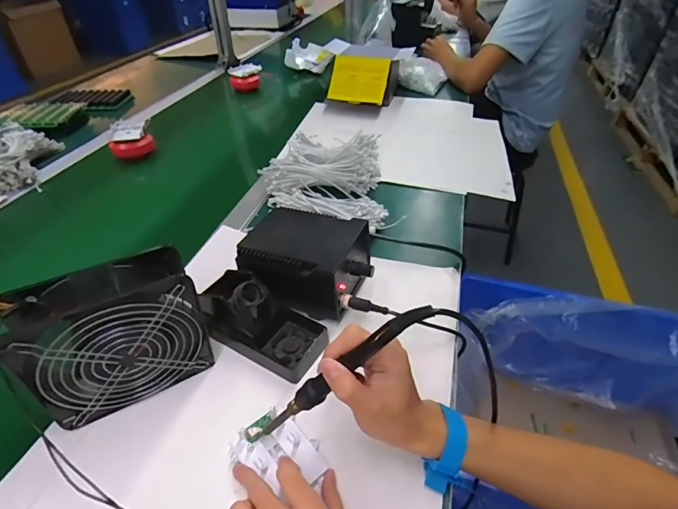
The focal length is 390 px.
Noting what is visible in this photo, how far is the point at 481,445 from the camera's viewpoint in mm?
349

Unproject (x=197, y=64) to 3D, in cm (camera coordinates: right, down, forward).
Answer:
(-46.4, -62.3, 128.4)

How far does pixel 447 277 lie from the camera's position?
0.554 meters

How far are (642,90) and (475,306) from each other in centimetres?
180.6

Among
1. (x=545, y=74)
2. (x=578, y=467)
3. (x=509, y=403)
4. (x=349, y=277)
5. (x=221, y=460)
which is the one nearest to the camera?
(x=578, y=467)

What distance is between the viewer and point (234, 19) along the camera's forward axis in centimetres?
163.0

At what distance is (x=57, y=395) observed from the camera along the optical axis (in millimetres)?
346

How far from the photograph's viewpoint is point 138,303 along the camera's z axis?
1.127ft

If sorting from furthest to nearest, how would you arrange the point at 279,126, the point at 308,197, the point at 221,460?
1. the point at 279,126
2. the point at 308,197
3. the point at 221,460

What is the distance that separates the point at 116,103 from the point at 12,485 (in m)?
0.957

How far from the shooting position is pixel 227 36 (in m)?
1.217

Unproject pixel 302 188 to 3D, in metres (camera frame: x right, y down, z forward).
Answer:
(-0.064, -0.115, 0.686)

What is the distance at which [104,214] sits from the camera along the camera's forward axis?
815 mm

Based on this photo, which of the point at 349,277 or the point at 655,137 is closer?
the point at 349,277

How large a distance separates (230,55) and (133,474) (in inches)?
48.02

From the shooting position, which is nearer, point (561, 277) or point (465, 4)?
point (465, 4)

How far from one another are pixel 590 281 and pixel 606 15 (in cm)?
147.5

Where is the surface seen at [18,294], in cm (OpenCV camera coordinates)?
(-26.9, 3.4, 32.9)

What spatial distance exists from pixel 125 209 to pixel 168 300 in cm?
59.0

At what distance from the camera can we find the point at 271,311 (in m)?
0.474

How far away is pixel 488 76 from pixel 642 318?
77.4 cm

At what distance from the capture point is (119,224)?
839 mm

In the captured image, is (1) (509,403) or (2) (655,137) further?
(2) (655,137)
